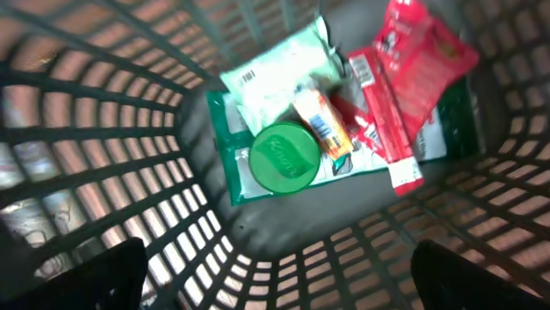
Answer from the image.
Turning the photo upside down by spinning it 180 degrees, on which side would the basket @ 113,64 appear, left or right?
Right.
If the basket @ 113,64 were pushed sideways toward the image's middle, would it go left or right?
Right.
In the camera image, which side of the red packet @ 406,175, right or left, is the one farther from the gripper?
Right.
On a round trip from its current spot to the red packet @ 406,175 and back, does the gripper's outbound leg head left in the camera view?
No.
